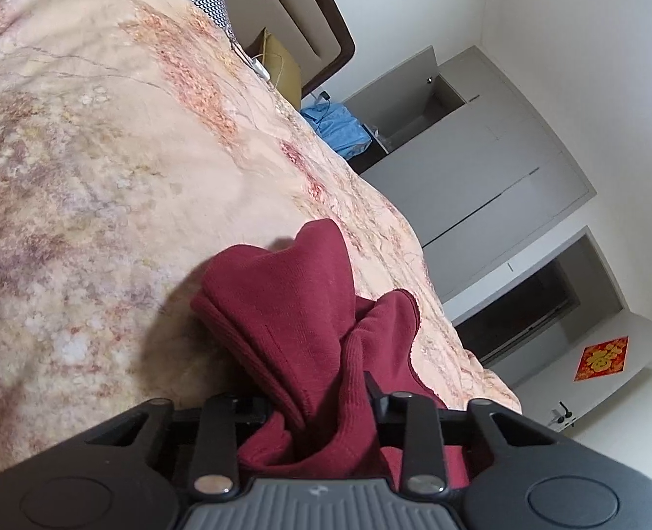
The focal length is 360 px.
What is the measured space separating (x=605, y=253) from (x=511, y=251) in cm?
93.9

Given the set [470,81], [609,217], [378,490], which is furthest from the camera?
[470,81]

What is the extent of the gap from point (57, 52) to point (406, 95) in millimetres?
3430

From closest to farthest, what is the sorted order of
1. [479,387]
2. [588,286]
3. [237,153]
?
[237,153]
[479,387]
[588,286]

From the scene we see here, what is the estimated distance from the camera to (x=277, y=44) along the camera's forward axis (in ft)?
4.876

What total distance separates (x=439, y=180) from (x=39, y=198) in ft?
10.113

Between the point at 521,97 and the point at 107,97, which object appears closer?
the point at 107,97

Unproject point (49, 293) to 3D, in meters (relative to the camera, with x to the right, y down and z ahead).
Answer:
(-0.102, 0.009, 0.105)

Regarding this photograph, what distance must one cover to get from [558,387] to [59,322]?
2990 millimetres

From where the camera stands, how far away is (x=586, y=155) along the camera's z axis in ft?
8.295

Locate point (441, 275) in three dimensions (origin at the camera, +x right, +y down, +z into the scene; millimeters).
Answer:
(959, 78, 2906)

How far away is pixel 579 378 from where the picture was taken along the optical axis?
2130 mm

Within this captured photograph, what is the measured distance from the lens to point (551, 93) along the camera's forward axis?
2600 millimetres

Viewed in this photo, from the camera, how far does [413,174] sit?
9.787 ft

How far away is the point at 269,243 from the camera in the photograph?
0.233m

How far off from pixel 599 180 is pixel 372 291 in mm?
3253

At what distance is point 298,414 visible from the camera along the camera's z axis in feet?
0.326

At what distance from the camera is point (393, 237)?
60.57 inches

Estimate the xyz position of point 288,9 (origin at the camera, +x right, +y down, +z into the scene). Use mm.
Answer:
(-171, -1226, 1402)

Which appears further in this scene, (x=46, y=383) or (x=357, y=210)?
(x=357, y=210)

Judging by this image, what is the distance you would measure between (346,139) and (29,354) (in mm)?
2764

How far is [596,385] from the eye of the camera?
192.1cm

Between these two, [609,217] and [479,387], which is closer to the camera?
[479,387]
